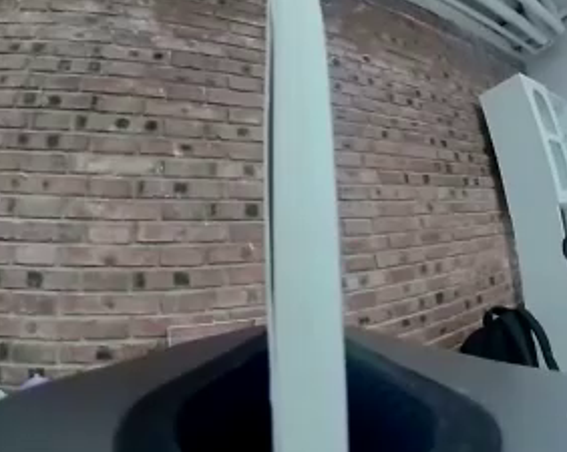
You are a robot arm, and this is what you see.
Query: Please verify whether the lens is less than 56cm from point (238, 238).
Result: no
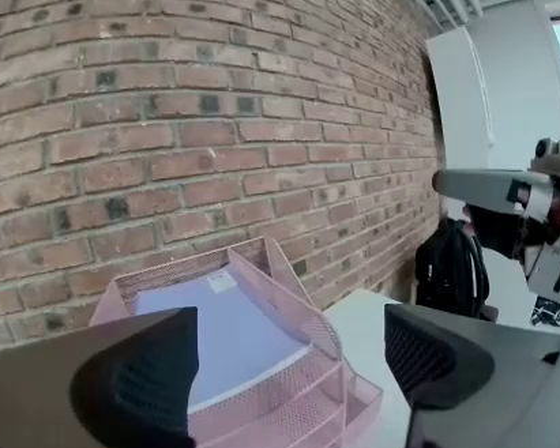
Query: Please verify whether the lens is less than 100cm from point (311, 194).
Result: yes
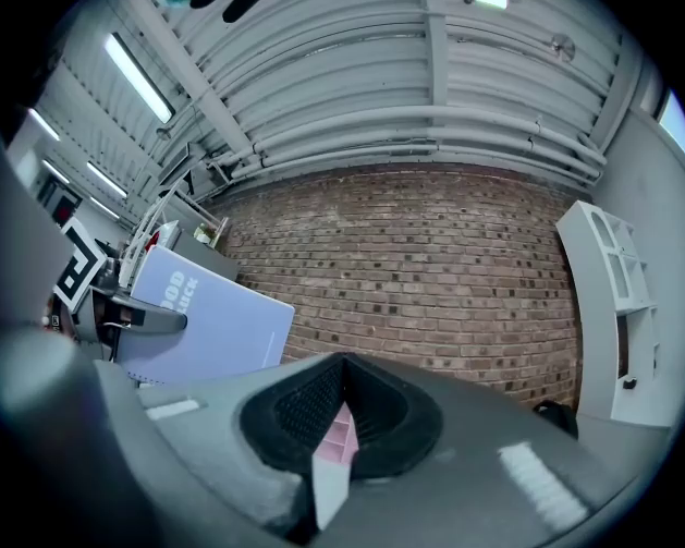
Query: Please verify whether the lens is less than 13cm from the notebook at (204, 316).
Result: no
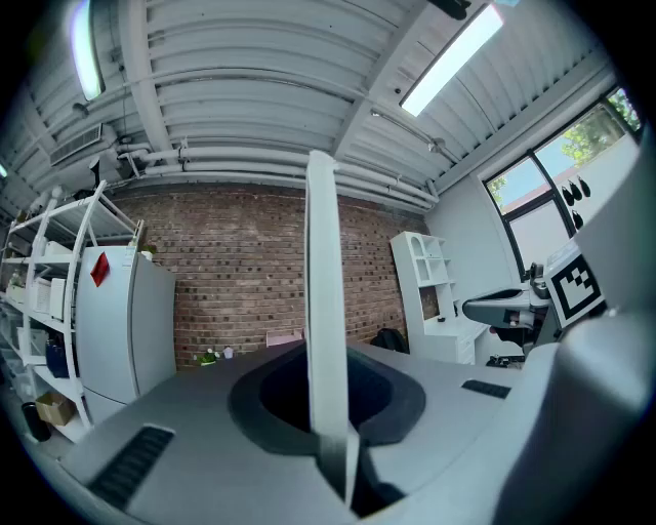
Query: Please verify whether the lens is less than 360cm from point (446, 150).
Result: yes
